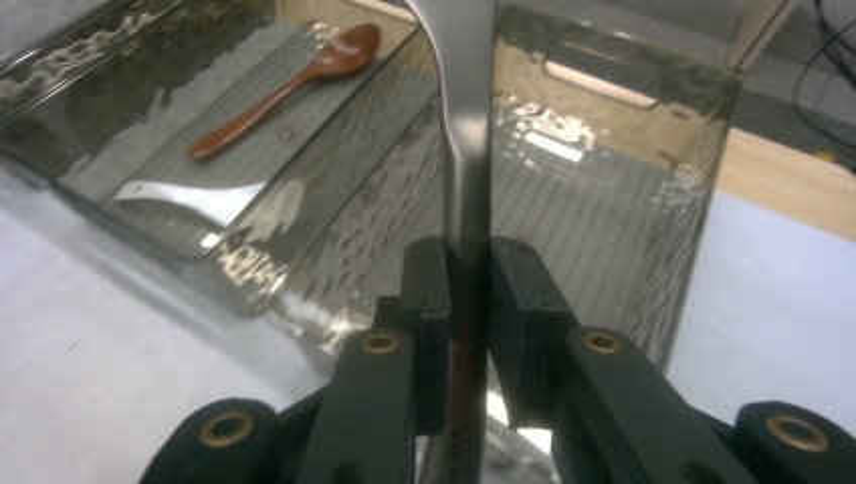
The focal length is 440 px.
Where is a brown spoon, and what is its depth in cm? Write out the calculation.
Position in the image: (348, 51)
Opposite edges: (189, 147), (378, 35)
Size in the image = √((378 - 189)² + (147 - 35)²) = 220 px
True size ≈ 17.3 cm
Depth = focal length · true size / size in the image = 440 · 17.3 / 220 = 34.6 cm
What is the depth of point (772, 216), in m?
0.30
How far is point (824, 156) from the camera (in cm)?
121.5
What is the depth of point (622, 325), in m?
0.25
